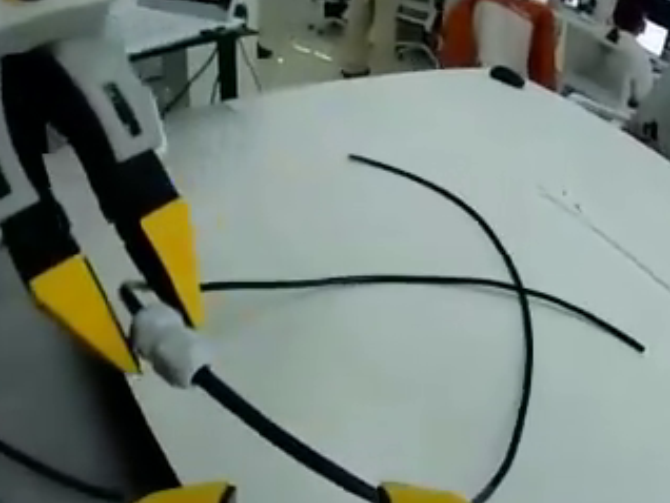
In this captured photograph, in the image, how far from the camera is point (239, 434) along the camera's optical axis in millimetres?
275

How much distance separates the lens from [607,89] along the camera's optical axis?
195.4 centimetres

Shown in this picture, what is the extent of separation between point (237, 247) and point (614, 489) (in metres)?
0.397

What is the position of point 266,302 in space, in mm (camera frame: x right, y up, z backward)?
(-58, -42, -372)

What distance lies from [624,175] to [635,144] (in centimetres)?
28.2

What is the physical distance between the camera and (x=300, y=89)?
79.3cm

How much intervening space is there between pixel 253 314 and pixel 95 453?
0.169m

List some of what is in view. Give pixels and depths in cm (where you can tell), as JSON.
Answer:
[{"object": "gland", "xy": [163, 350], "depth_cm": 13.7}, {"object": "cable", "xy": [527, 344]}]

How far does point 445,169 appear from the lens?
1.951 ft

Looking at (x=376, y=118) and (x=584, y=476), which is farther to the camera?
(x=376, y=118)

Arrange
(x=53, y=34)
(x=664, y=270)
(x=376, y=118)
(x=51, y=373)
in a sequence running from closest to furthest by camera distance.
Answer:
(x=53, y=34)
(x=51, y=373)
(x=664, y=270)
(x=376, y=118)

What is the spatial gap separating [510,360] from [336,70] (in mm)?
3744

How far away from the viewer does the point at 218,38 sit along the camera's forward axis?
1.904ft

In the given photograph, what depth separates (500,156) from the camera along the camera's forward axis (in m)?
0.655

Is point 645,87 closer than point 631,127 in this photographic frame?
No

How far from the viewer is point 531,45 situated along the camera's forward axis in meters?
2.015

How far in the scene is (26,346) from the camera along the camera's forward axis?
0.301 meters

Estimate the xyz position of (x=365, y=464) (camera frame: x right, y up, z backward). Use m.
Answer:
(0.021, -0.138, -0.268)
